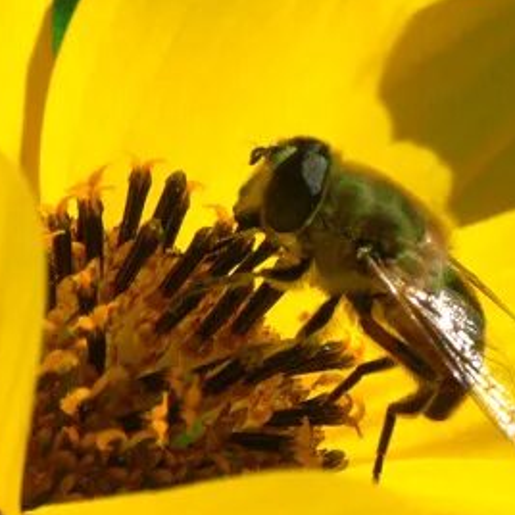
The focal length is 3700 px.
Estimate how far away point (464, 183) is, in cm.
12.6
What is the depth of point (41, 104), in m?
0.12
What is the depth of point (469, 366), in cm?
11.4
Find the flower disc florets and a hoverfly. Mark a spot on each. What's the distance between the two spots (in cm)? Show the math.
Flower disc florets: pixel (170, 358), depth ~ 11.6 cm
Hoverfly: pixel (383, 283), depth ~ 11.8 cm
Gap in the image plane ~ 0.7 cm
Depth gap = 11.8 - 11.6 = 0.2 cm
Straight-line distance = sqrt(gap in the image plane**2 + depth gap**2) = sqrt(0.7**2 + 0.2**2) = 0.7 cm
